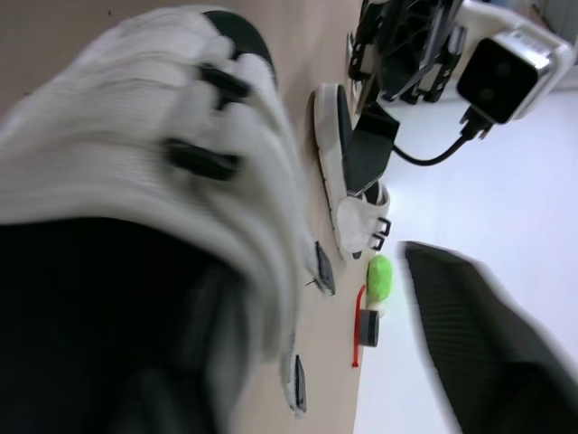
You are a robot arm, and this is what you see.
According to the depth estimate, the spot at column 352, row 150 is 22 centimetres from the camera.
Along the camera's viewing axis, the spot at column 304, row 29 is 33 centimetres out.
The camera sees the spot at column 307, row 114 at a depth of 34 centimetres.
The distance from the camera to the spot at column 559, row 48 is 19 centimetres.
